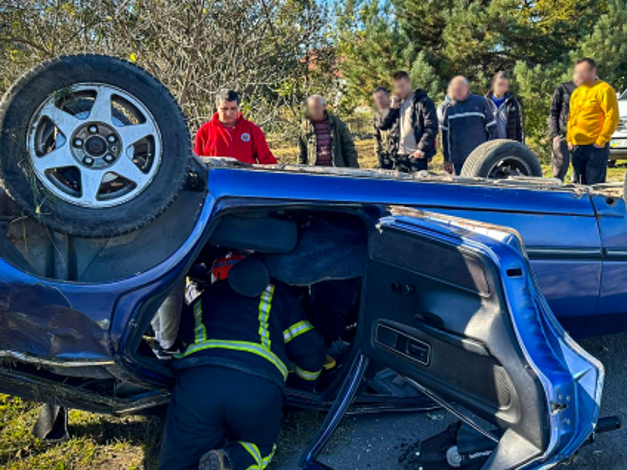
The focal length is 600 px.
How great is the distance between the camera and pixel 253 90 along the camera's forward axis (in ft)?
25.6

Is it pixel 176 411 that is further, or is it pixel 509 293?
pixel 176 411

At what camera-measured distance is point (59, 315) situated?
237 centimetres

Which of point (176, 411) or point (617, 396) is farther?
point (617, 396)

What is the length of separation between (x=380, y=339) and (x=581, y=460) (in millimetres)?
1091

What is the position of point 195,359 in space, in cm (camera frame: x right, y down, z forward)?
(-50, 53, 264)

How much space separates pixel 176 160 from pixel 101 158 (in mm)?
287

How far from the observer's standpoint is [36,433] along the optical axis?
126 inches

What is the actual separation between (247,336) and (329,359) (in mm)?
641

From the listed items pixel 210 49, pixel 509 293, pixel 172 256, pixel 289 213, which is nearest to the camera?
pixel 509 293

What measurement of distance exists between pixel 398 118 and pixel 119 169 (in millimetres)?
5402

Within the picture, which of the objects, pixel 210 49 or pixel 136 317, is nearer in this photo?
pixel 136 317

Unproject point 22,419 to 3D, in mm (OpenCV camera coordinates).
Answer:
(-1557, 988, 3417)

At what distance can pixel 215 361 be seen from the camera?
2.60 m

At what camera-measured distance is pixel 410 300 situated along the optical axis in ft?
8.01

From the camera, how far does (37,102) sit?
2263 mm

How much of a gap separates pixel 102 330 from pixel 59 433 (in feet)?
3.51

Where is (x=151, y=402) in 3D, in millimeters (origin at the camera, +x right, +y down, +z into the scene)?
(-744, 775, 2886)

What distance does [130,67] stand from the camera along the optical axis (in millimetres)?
2337

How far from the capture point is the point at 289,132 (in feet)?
30.8

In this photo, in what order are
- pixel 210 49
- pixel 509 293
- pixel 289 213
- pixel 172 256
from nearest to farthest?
pixel 509 293 → pixel 172 256 → pixel 289 213 → pixel 210 49

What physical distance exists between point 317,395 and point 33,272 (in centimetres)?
138

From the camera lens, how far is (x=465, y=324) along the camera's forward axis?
2.20 metres
